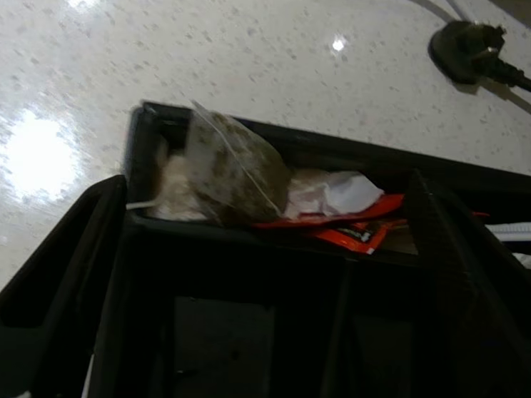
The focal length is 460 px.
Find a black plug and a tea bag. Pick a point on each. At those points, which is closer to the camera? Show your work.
Black plug: at (467, 43), depth ≈ 27.3 cm
Tea bag: at (239, 172), depth ≈ 14.1 cm
Comparison: 14.1 < 27.3
Closer: tea bag
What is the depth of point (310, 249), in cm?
15.4
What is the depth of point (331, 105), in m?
0.273
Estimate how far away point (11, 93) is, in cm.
23.4
